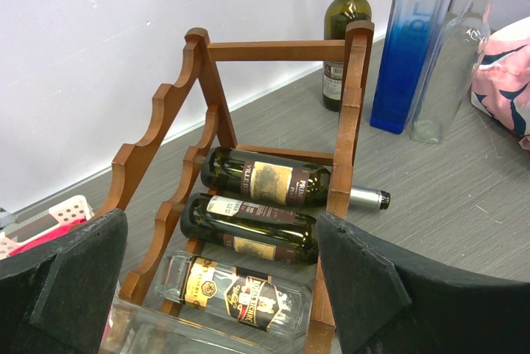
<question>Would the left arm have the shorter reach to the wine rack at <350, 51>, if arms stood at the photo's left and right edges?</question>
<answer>no</answer>
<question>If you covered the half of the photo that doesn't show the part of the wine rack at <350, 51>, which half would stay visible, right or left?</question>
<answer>right</answer>
